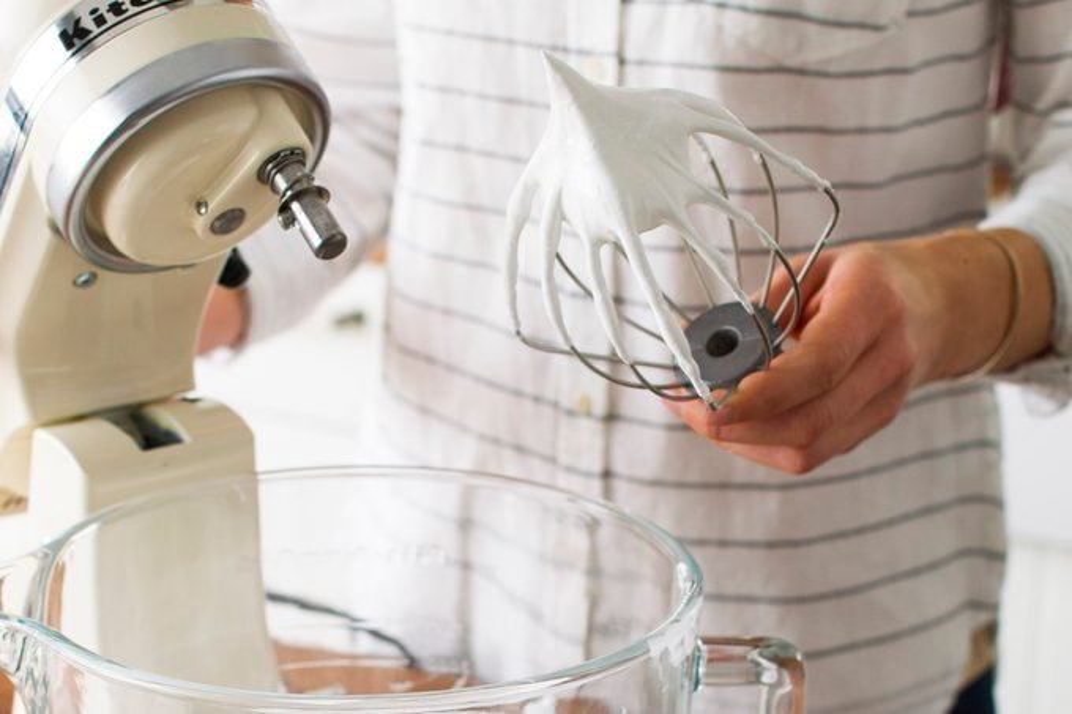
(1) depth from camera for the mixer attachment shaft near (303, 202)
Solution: The camera sees the mixer attachment shaft near (303, 202) at a depth of 0.794m.
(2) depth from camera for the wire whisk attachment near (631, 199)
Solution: The camera sees the wire whisk attachment near (631, 199) at a depth of 0.774m.
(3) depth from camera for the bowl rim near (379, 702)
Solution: The camera sees the bowl rim near (379, 702) at a depth of 0.730m.
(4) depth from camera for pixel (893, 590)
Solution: The camera sees pixel (893, 590) at a depth of 1.162m.
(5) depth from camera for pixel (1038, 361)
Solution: The camera sees pixel (1038, 361) at a depth of 1.067m.
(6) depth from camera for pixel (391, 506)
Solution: The camera sees pixel (391, 506) at a depth of 0.964m.
